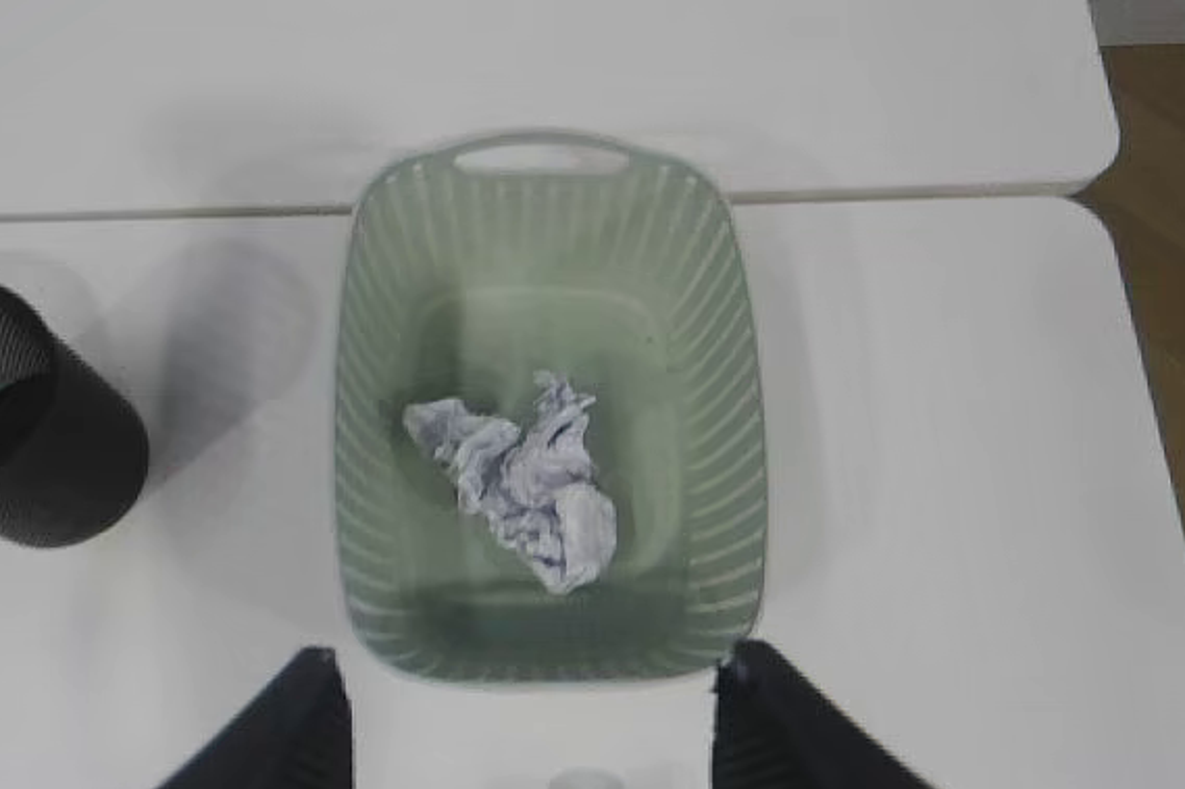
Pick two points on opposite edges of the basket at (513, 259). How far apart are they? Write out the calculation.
Real span ≈ 16.0 cm
Opposite edges: (336, 406), (761, 406)
Span in the image = 761 - 336 = 425 px
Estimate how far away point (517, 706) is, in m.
0.431
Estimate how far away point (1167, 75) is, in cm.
137.3
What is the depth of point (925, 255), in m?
0.497
